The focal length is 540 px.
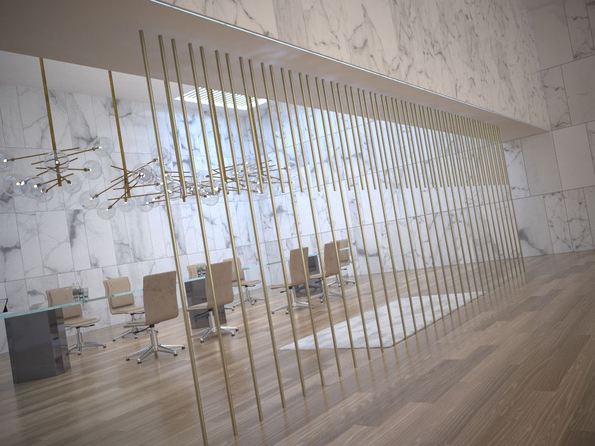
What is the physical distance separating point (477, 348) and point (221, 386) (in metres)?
2.12

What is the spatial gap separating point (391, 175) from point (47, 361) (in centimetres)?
904

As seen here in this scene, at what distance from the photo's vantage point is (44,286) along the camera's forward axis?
10.3 meters

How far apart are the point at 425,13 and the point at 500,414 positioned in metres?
4.76

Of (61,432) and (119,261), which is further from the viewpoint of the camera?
(119,261)

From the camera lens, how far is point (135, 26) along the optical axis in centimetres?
319

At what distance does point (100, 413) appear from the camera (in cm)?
429

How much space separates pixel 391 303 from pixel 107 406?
436 cm

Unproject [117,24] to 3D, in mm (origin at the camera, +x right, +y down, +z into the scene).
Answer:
(-1041, -1150, 3124)

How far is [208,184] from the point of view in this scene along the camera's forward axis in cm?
897

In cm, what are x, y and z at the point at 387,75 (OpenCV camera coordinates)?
(84, -140, 510)

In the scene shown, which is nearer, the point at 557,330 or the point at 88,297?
the point at 557,330

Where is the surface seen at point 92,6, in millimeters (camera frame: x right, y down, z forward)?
(-1093, -1151, 2881)

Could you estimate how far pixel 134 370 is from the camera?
5.89 meters

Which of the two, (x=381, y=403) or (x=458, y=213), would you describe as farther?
(x=458, y=213)

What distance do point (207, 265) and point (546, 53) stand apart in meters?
10.2

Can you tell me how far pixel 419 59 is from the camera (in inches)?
229

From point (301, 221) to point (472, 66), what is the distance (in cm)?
816

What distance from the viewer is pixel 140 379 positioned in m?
5.32

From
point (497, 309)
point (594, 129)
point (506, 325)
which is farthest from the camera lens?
point (594, 129)

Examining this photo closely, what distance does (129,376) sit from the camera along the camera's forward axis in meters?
5.57

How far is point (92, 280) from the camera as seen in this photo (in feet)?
36.6

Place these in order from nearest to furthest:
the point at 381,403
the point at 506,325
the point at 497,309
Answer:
the point at 381,403 → the point at 506,325 → the point at 497,309
